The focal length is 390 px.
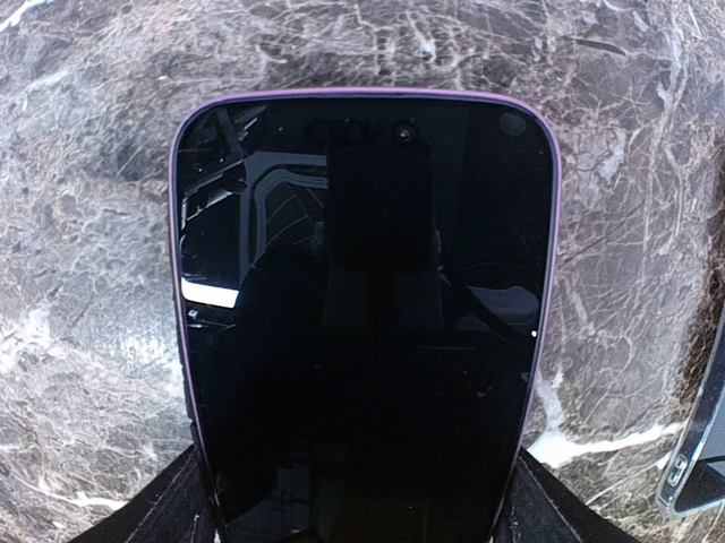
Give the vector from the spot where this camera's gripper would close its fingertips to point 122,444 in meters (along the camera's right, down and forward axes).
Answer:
(-0.070, 0.000, 0.002)

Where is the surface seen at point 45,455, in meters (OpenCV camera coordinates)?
(-0.109, 0.065, 0.098)

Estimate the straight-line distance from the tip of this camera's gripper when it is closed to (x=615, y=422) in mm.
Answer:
81

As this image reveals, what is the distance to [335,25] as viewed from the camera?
0.079 m

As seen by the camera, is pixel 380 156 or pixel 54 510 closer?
pixel 380 156

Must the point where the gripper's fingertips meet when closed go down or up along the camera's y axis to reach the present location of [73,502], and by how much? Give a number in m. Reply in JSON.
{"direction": "down", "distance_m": 0.034}

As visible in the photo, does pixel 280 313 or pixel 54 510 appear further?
pixel 54 510

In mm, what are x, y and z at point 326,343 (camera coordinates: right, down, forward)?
(-5, 15, 79)

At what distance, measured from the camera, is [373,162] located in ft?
0.237

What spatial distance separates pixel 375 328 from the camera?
3.09 inches

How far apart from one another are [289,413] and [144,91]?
86 mm

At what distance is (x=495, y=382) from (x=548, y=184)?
0.145 ft

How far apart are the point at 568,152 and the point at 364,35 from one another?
0.057 meters

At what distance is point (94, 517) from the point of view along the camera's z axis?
0.332 feet

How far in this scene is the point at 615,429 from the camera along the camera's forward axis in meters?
0.095

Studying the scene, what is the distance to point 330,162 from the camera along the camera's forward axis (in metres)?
0.073

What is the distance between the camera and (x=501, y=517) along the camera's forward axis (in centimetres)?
8.3

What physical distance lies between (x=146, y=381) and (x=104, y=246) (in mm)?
38

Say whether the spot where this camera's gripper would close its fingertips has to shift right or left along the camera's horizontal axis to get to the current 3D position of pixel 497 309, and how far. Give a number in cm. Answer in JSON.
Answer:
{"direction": "right", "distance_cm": 3.0}

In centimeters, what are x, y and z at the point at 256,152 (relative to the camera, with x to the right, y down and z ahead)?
(-1.9, -2.4, 7.3)

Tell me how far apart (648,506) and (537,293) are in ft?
0.383

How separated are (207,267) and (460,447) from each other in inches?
2.75

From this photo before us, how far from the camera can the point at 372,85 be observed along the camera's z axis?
0.267 ft

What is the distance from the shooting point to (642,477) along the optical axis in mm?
98
